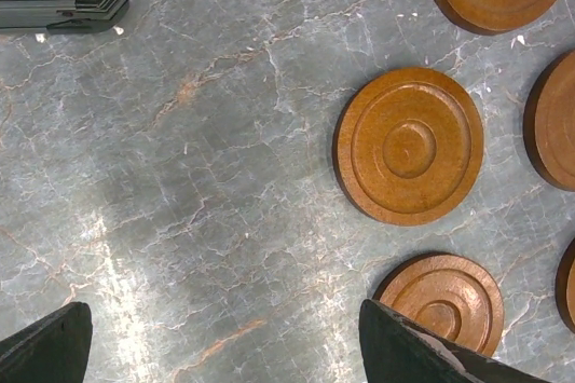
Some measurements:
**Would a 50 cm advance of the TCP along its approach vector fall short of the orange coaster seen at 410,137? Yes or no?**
No

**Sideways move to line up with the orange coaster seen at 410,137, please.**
Right by 13.2 cm

